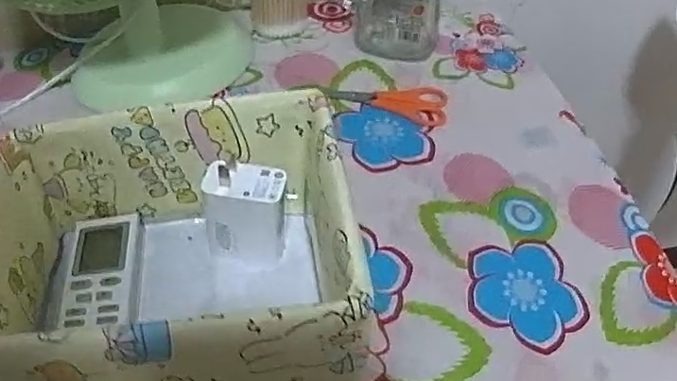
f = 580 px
1. Which edge of the image, left or right, should be trimmed inward to remove the white remote while keeping the white charger?
[1] right
[2] left
2
2. Using only one horizontal arrow key, which one, right or left, walks a crosshair from the white remote onto the white charger?
[1] left
[2] right
2
